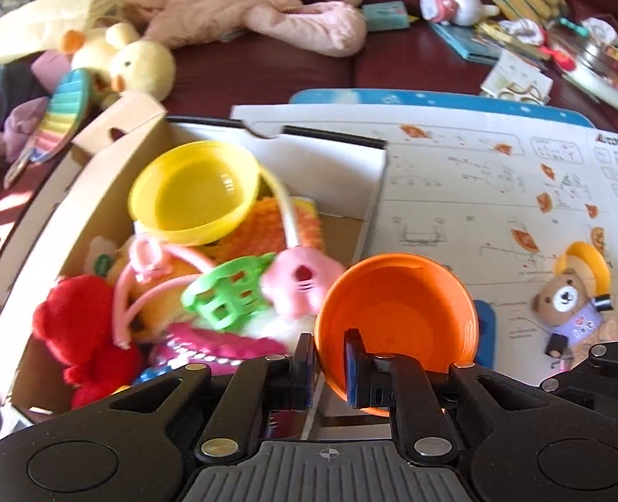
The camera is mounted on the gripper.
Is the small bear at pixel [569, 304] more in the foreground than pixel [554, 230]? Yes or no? yes
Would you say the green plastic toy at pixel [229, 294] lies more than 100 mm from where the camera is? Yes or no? yes
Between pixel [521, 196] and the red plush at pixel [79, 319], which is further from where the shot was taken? Pixel [521, 196] is further.
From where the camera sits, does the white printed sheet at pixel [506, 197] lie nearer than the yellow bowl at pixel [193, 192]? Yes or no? no
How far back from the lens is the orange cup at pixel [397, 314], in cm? About 16.2 cm from the camera.
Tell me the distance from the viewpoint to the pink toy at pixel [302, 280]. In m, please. 0.242 m, roughly.
